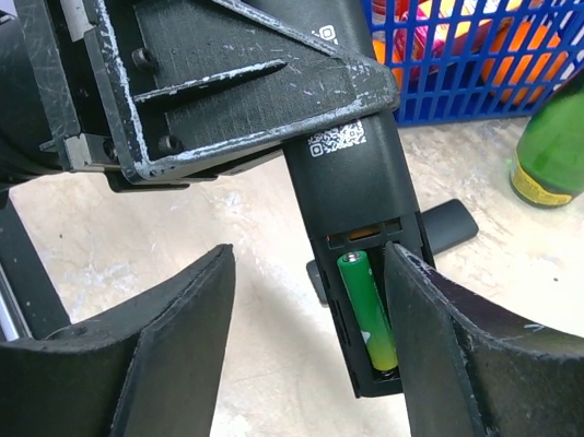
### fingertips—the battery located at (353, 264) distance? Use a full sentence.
Measured at the fingertips, my distance to the battery is 0.7 in.

